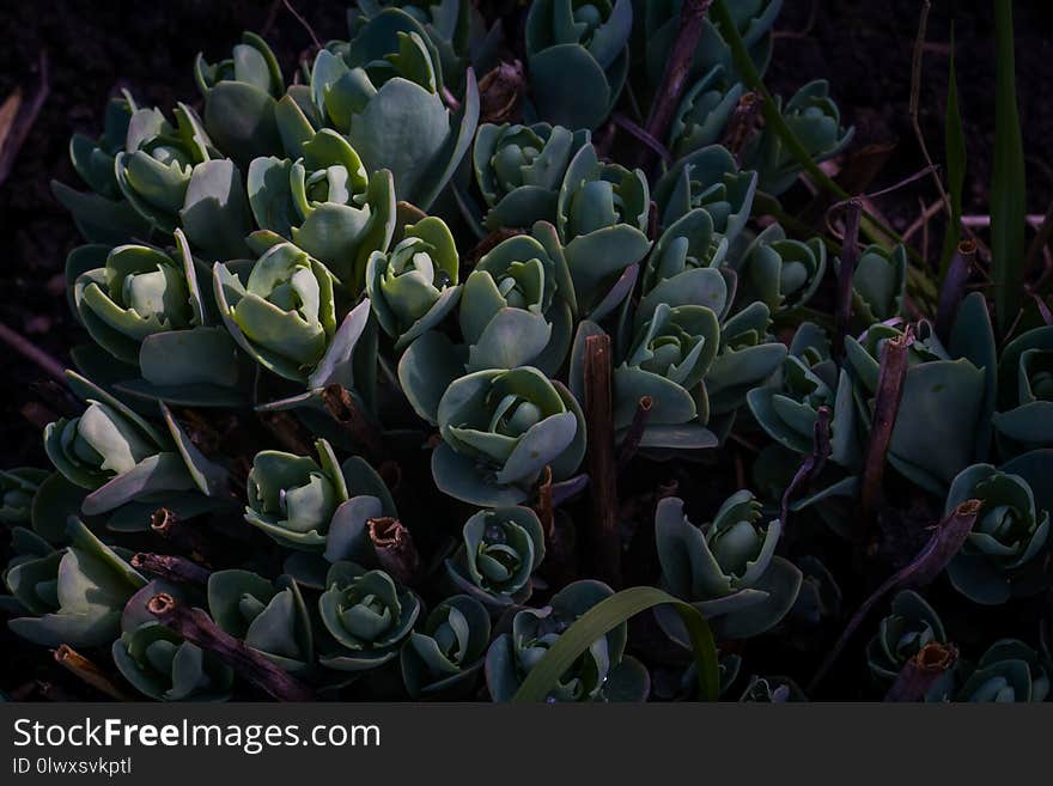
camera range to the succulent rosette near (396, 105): 47.9 centimetres.
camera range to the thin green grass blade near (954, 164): 52.7 centimetres.
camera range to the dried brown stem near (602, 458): 48.1 centimetres.
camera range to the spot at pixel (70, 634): 47.4 centimetres.
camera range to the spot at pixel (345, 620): 45.9 centimetres.
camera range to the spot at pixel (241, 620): 47.4 centimetres.
